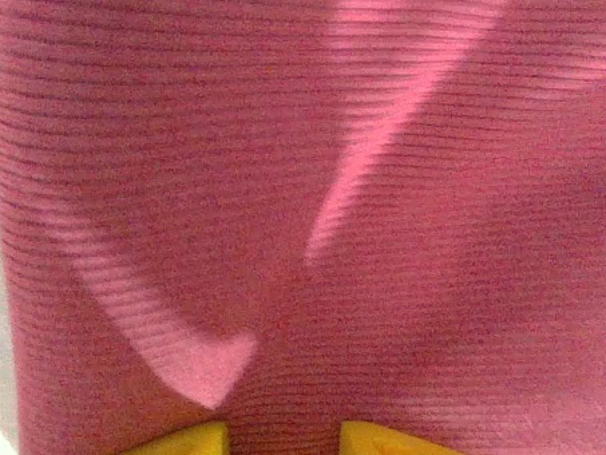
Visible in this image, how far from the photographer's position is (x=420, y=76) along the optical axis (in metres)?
0.081

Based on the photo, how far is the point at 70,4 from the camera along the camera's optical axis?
6.3 cm

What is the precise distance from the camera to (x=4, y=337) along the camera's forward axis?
94 millimetres

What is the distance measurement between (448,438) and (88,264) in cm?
7.3

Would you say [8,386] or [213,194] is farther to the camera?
[8,386]

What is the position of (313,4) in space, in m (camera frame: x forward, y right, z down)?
(0.071, 0.001, -0.030)

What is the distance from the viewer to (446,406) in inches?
3.85

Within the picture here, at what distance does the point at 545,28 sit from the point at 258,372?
0.071m

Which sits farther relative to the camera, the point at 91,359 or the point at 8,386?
the point at 8,386

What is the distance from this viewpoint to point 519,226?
9.6cm

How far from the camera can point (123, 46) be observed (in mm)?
66

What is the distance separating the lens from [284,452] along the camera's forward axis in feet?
0.304

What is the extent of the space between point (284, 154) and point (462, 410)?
6.0cm

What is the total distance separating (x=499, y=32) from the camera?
0.082 metres

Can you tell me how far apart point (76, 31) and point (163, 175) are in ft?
0.068

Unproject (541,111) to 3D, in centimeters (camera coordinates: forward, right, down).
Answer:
(8.9, 3.9, -1.9)

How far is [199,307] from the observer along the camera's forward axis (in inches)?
3.12

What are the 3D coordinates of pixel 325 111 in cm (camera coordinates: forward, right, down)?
(7.7, 0.3, -1.7)

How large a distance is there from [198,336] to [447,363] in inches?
1.84

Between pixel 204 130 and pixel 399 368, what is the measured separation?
55 millimetres
